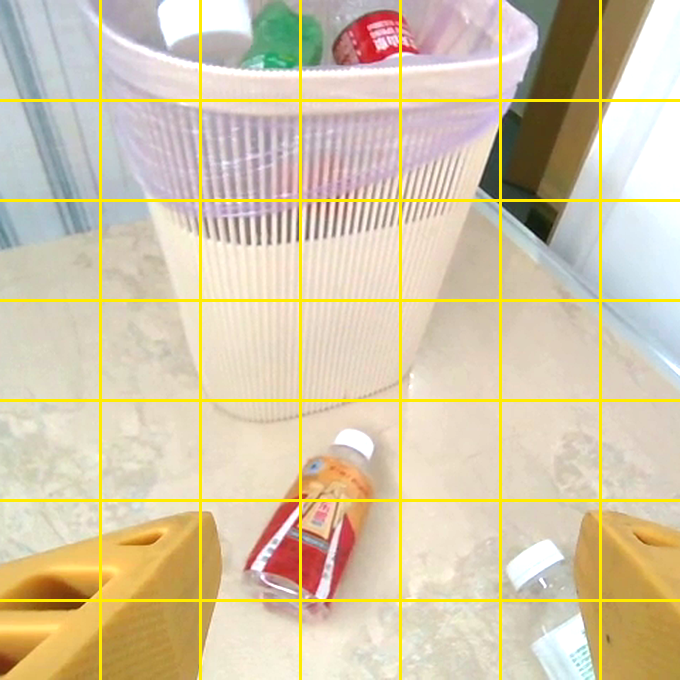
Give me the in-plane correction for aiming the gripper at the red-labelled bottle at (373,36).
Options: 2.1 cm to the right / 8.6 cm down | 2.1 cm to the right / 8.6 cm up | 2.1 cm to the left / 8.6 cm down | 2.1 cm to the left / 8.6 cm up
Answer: 2.1 cm to the left / 8.6 cm up
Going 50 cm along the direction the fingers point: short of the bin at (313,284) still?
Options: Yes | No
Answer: No
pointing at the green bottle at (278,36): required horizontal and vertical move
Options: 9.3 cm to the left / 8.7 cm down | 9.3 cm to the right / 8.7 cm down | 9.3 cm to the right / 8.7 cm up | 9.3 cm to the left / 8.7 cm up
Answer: 9.3 cm to the left / 8.7 cm up
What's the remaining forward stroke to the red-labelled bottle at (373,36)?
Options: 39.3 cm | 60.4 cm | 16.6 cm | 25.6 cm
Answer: 39.3 cm
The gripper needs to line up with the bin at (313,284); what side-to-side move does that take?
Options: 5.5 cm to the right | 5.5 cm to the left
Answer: 5.5 cm to the left
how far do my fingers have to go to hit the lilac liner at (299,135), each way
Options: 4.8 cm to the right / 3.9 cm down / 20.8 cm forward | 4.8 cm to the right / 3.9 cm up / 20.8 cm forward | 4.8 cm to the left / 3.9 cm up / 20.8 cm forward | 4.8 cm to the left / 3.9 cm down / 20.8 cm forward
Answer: 4.8 cm to the left / 3.9 cm up / 20.8 cm forward
